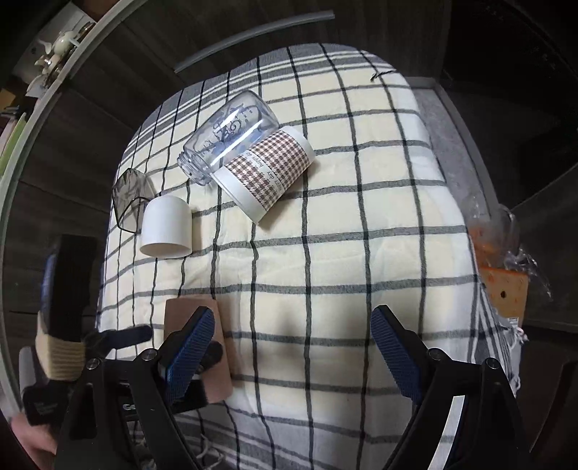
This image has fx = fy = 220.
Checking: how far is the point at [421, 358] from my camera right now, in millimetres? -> About 66 mm.
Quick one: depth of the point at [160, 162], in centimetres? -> About 32.3 cm.
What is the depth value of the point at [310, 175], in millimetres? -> About 239 mm.
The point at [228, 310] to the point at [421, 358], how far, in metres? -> About 0.212 m.
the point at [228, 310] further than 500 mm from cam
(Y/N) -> N.
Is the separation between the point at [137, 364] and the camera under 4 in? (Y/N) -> Y.
